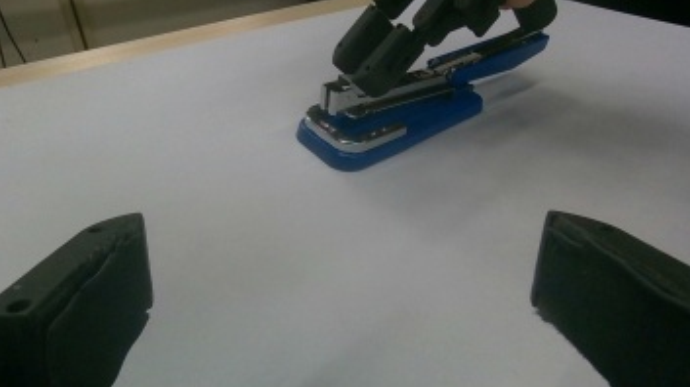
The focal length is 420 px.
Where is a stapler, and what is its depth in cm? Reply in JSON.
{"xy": [388, 104], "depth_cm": 26.0}
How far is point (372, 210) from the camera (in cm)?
22.2
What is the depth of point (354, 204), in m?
0.226
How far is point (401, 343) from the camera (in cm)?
16.5
